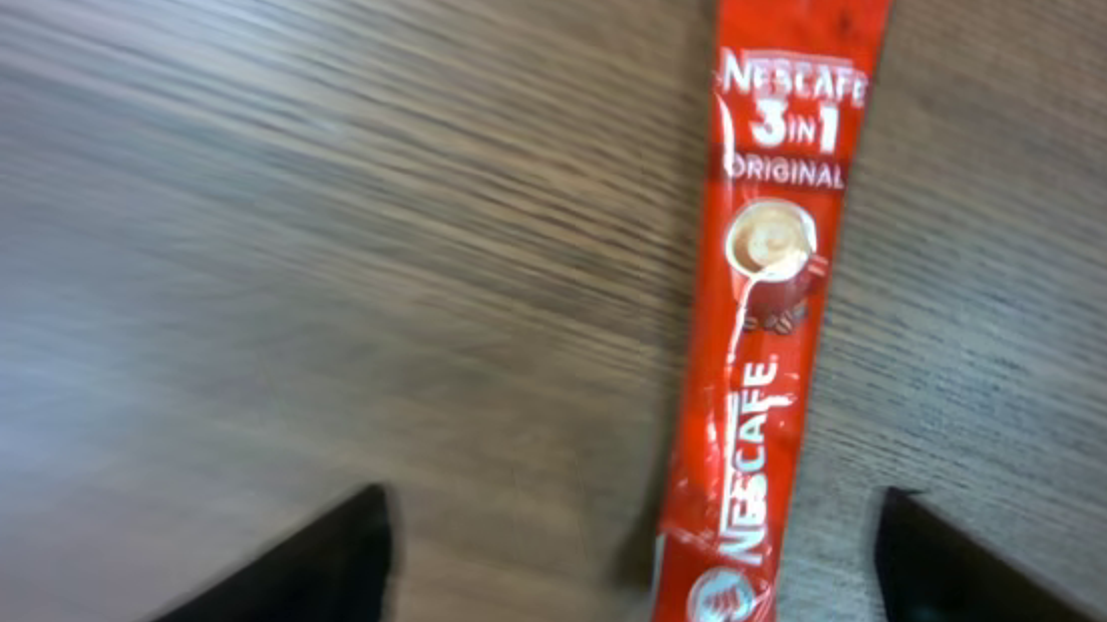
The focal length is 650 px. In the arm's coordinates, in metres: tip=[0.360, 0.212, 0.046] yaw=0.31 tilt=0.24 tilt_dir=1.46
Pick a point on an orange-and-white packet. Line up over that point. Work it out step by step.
Orange-and-white packet: at (803, 19)
Where the gripper would land: (610, 381)
Offset right in the image: about 0.038 m
Offset up in the image: about 0.076 m
Image right, in the arm's axes = (cos(yaw), sin(yaw)) = (cos(0.31), sin(0.31)) = (0.952, 0.305)
Image up, in the arm's axes = (-sin(yaw), cos(yaw)) = (-0.305, 0.952)
Move = offset right * image right + offset up * image up = 0.038 * (0.952, 0.305) + 0.076 * (-0.305, 0.952) = (0.013, 0.084) m
Target = tip + move = (0.360, 0.212) + (0.013, 0.084) = (0.373, 0.296) m
Length of the move = sqrt(0.013^2 + 0.084^2) = 0.085 m
Lined up before the move (within 0.02 m)? 0.085 >= 0.02, so no
